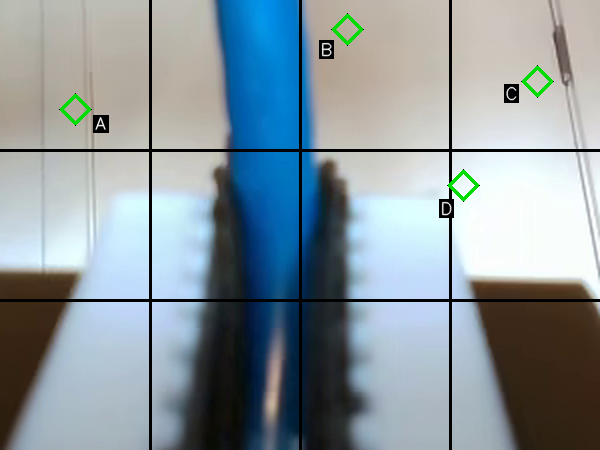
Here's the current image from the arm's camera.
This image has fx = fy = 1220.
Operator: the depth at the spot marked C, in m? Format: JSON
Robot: {"result_m": 1.63}
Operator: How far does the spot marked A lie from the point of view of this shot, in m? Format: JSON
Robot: {"result_m": 1.54}
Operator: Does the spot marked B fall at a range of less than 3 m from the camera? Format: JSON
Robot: {"result": true}
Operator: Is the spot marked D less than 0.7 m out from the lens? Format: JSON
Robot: {"result": false}
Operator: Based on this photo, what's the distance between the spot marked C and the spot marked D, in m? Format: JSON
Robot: {"result_m": 0.19}
